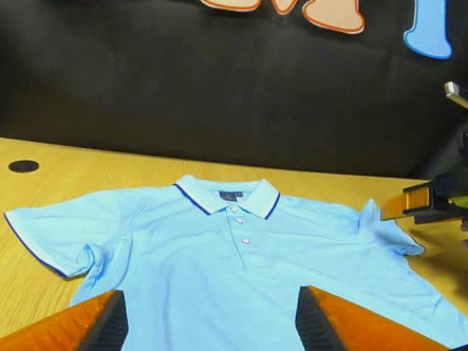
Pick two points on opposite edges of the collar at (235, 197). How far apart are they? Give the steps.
Real span ~ 13.8 cm
Endpoints: (185, 194), (278, 200)
Span in the image = sqrt((278 - 185)**2 + (200 - 194)**2) = 93 px
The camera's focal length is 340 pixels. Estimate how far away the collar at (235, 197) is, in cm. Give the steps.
Distance = focal length * real span / span in the image = 340 * 13.8 / 93 = 50.5 cm
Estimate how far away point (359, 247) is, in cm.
38.1
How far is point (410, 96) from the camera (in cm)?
63.5
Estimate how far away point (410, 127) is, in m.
0.66
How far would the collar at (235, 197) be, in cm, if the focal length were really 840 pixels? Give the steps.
Distance = focal length * real span / span in the image = 840 * 13.8 / 93 = 124.6 cm
